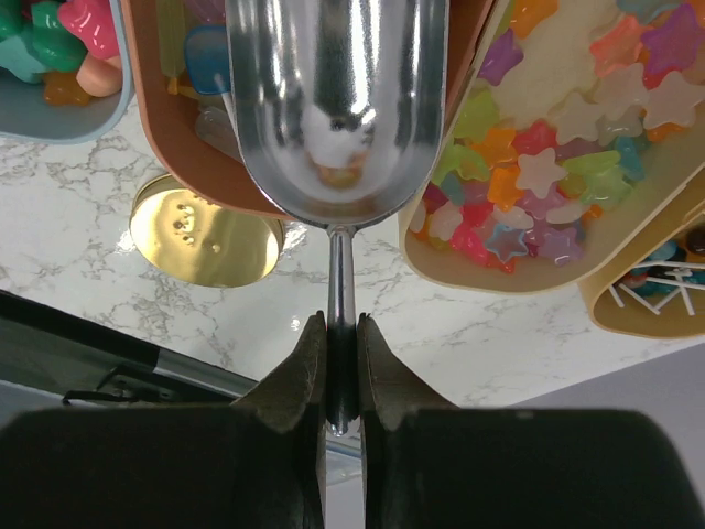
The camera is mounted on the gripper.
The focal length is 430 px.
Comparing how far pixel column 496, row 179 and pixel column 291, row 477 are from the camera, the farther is pixel column 496, row 179.
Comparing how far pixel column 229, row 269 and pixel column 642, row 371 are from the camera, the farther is pixel column 642, row 371.
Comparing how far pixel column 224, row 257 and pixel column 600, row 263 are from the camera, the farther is pixel column 224, row 257.
